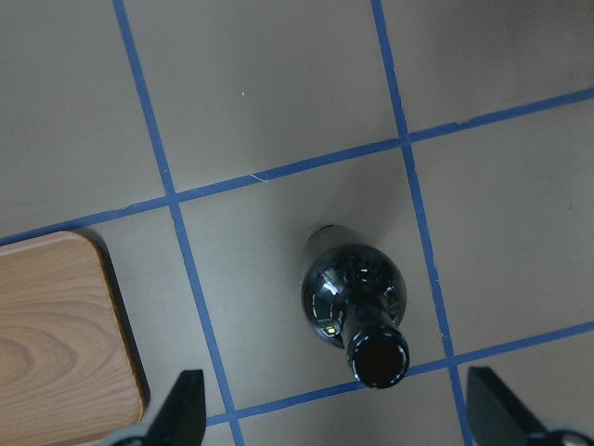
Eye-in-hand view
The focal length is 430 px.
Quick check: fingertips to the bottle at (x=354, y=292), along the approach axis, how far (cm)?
The along-axis distance from the fingertips to the bottle at (x=354, y=292) works out to 11.3 cm.
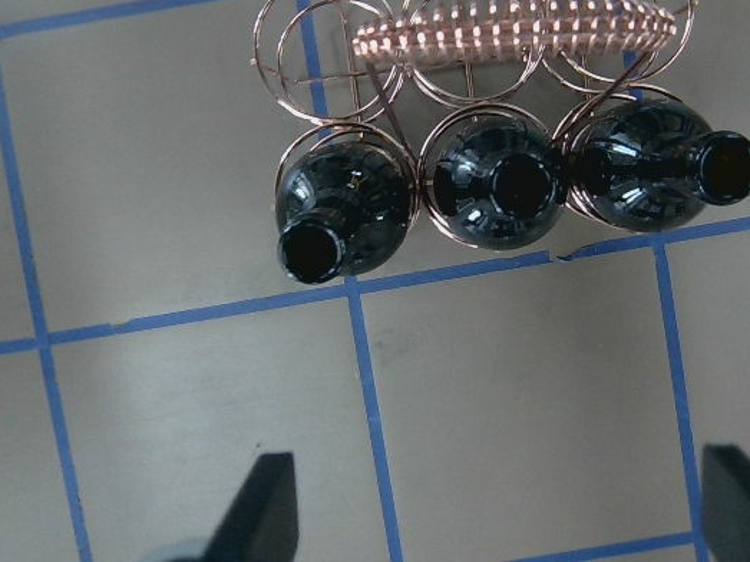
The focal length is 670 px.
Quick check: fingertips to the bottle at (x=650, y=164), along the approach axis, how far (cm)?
The along-axis distance from the fingertips to the bottle at (x=650, y=164) works out to 16.8 cm.
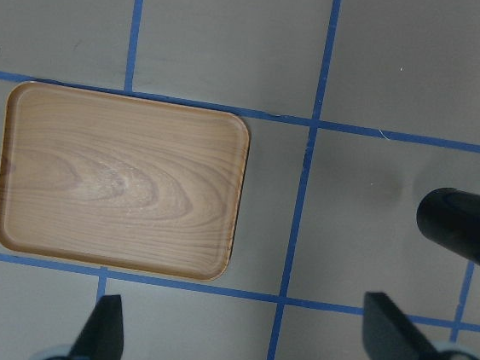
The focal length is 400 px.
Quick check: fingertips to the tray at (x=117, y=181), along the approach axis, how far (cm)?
The along-axis distance from the fingertips to the tray at (x=117, y=181) works out to 35.6 cm.
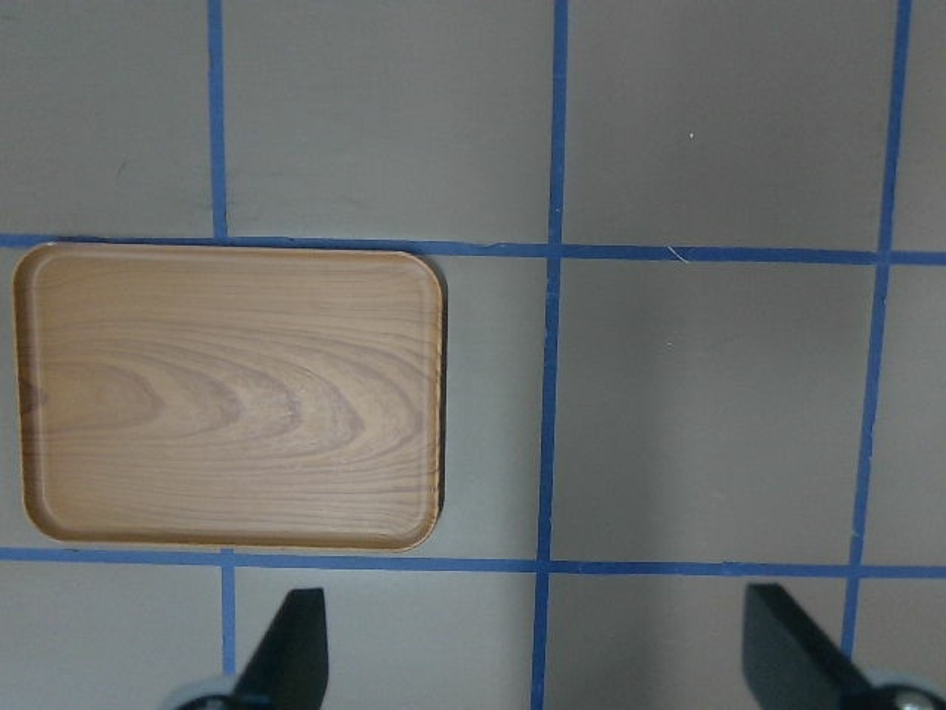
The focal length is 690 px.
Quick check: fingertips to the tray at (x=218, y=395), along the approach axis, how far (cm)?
The along-axis distance from the fingertips to the tray at (x=218, y=395) works out to 35.0 cm.
